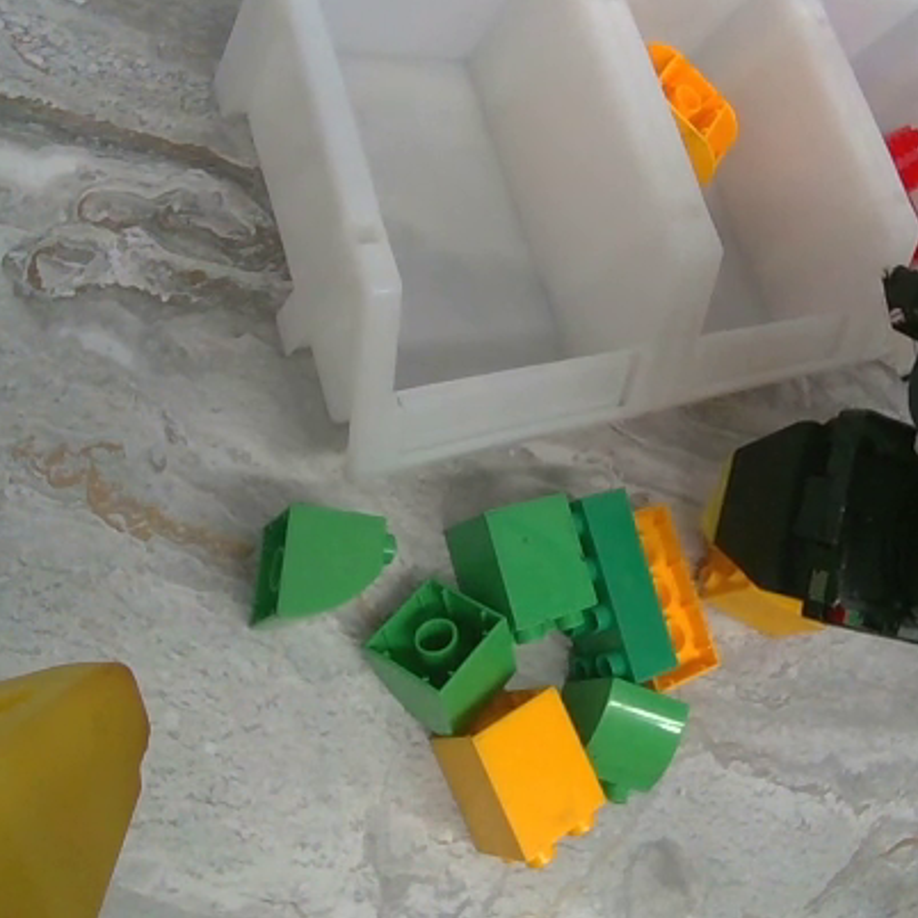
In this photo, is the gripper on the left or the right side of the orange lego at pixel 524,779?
right
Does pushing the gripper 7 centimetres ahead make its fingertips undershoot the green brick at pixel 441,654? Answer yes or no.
yes
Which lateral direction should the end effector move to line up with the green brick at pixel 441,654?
left
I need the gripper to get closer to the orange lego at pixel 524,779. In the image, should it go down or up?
down
